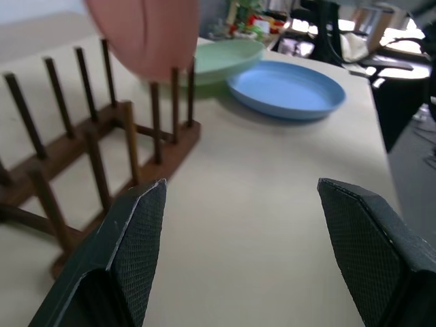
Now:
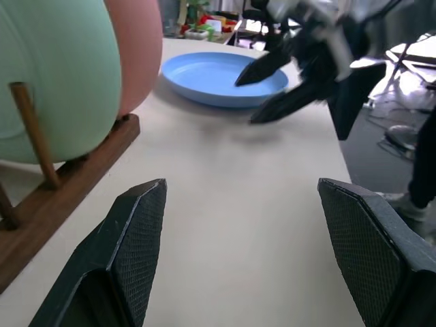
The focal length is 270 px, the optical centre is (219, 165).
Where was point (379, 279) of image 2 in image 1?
on the gripper
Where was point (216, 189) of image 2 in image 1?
[273, 201]
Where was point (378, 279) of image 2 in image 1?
on the gripper
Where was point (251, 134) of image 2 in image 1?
[305, 149]
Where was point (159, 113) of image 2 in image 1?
[218, 120]
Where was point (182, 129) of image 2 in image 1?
[240, 138]
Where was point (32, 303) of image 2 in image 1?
hidden
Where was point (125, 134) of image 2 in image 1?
[191, 141]
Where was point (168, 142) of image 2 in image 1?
[227, 150]
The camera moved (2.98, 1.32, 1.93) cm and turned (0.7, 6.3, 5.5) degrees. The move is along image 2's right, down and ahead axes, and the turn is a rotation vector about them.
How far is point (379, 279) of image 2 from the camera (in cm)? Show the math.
Match in image 1: it moves with the camera, so can't triangulate
Depth ≈ 6.5 cm
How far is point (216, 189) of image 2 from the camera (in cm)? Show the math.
Match in image 1: (273, 201)
Lens distortion: small
With the camera's turn undone = (273, 201) rotated by (-0.7, -6.3, -5.5) degrees = (246, 200)
Shift in x = 246 - 216 = 30 px
Pixels from centre = 246 - 219 = 27 px
Depth = (focal length · move right - pixels from centre · move ahead) / shift = (270 · 2.98 - 27 · 1.93) / 30 = (804.6 - 52.11) / 30 = 752.49 / 30 = 25.1 cm
